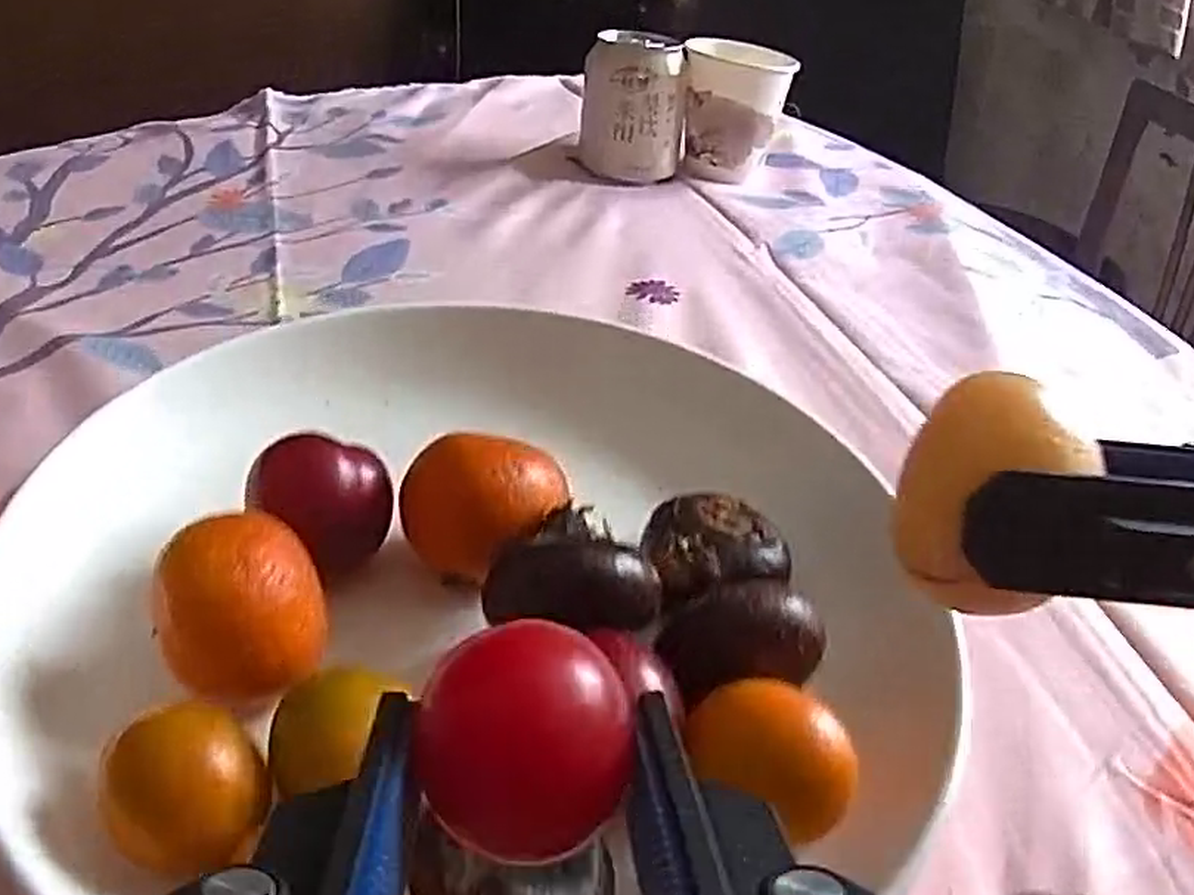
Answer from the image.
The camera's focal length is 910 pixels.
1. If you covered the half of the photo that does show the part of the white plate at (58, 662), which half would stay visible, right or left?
right
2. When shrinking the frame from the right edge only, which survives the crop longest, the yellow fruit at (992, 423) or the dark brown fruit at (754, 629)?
the dark brown fruit
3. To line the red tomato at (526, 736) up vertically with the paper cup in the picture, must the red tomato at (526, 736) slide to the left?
no
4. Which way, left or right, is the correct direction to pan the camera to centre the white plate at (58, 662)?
left
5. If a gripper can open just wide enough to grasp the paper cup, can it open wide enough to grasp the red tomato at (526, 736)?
yes
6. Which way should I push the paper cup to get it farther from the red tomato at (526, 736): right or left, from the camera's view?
right
